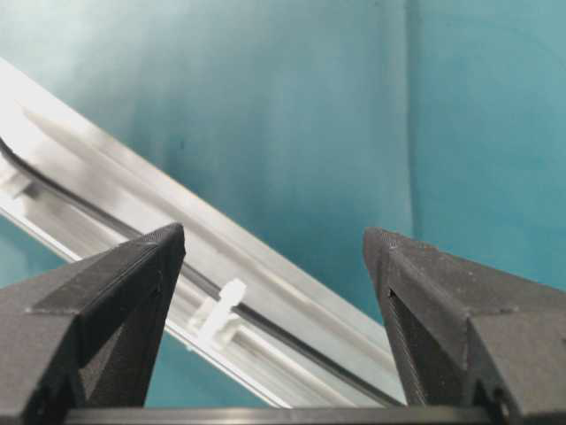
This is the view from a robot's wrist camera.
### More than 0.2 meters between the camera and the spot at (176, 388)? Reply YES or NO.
YES

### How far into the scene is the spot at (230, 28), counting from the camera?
approx. 0.360 meters

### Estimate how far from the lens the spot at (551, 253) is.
approx. 0.354 meters

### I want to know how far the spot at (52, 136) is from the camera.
approx. 0.288 meters

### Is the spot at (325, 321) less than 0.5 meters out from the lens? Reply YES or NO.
YES

